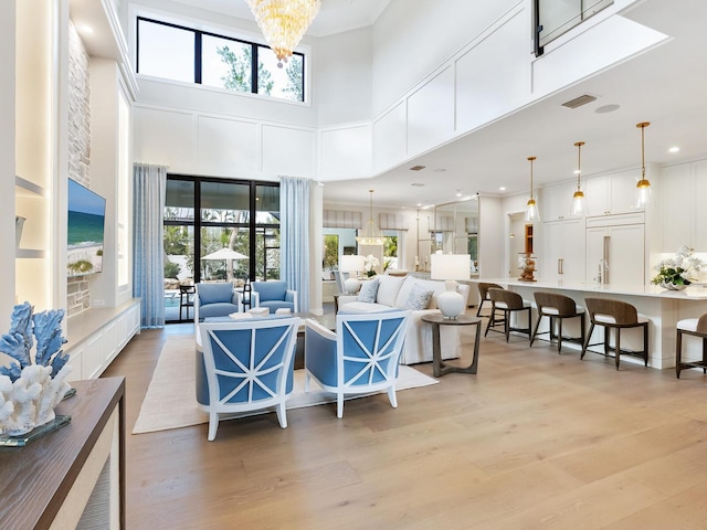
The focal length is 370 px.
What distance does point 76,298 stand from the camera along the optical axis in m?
4.30

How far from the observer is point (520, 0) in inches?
153

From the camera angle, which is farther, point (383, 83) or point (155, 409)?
point (383, 83)

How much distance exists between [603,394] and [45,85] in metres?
5.21

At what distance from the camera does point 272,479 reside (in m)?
2.10

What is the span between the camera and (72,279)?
412 centimetres

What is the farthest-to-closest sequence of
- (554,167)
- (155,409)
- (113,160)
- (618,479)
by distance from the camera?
(554,167)
(113,160)
(155,409)
(618,479)

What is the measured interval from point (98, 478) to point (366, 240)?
7.64 m

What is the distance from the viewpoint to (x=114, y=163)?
16.3 ft

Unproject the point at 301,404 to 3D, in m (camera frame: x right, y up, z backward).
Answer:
(-0.45, -1.19, -3.18)

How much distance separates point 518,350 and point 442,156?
3.01 metres

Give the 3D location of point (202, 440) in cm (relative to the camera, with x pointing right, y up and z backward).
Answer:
(-104, -121, -257)

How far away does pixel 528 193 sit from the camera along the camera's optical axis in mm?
8438

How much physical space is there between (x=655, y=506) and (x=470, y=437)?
1011mm

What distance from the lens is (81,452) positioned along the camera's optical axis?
3.20 ft

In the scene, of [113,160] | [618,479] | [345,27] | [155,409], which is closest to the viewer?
[618,479]

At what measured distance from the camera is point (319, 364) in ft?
10.3

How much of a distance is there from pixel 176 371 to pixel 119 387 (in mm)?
2944

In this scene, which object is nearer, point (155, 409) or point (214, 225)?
point (155, 409)

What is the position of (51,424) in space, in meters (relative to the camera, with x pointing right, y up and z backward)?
(-0.86, -0.46, -1.07)

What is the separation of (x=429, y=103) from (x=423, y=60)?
909 millimetres

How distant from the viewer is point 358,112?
7.62 m

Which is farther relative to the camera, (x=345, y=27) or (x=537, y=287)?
(x=345, y=27)
